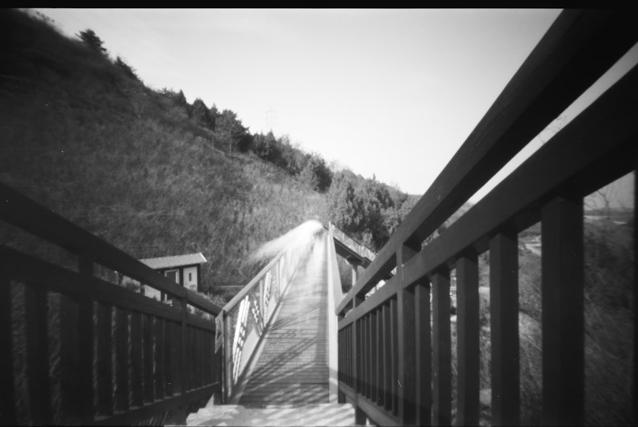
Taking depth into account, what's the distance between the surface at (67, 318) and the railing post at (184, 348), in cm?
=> about 153 cm
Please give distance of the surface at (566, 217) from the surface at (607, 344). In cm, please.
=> about 68 cm
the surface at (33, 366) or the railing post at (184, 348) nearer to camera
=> the surface at (33, 366)
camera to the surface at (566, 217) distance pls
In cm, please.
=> about 178 cm
